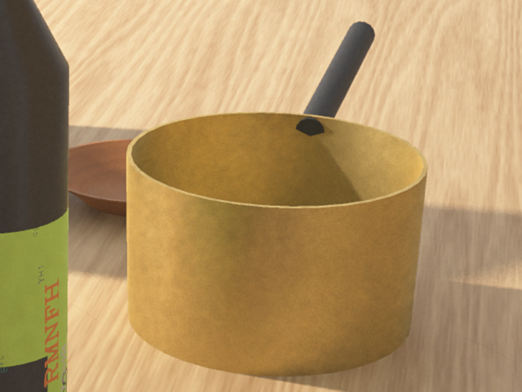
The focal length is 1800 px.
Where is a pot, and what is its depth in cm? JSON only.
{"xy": [276, 257], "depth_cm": 111.3}
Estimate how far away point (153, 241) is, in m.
1.150
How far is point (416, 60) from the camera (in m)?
1.879
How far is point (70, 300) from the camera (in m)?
1.244
